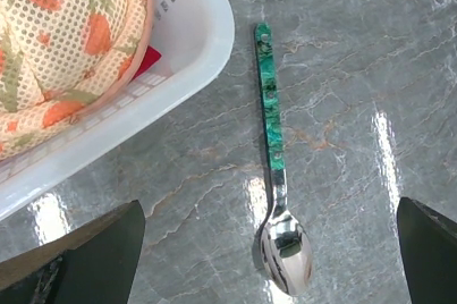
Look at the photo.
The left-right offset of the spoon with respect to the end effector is 1.1 centimeters to the right.
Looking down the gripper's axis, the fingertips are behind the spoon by 7.4 centimeters.
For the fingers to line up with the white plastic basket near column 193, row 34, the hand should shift 4.4 centimeters to the left.
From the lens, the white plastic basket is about 25.1 centimeters away.
